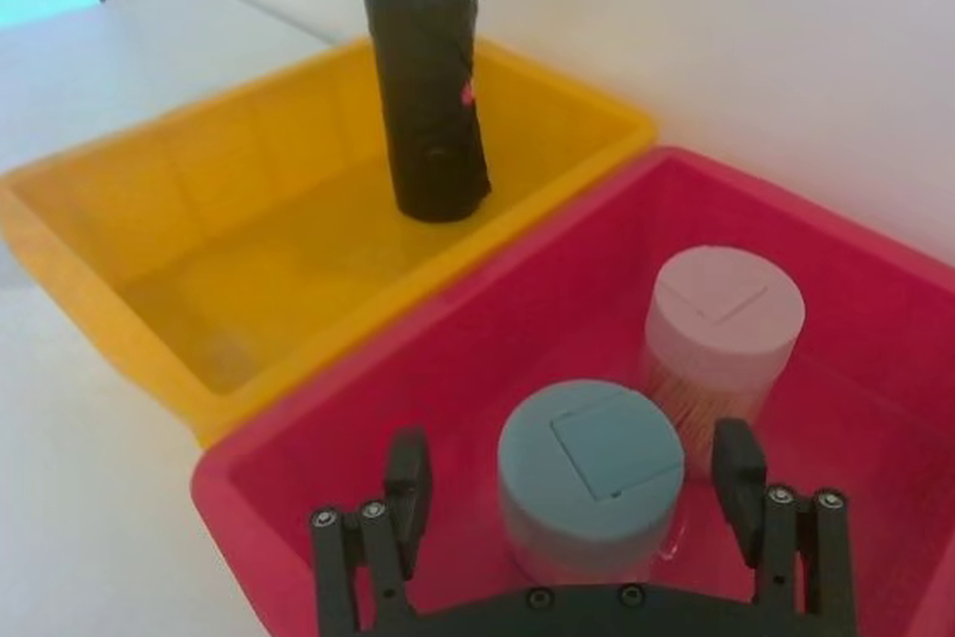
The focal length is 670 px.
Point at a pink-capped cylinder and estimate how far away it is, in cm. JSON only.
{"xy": [729, 312], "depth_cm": 21.3}
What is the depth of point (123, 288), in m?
0.327
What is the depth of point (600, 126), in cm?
32.9
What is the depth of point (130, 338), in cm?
22.2
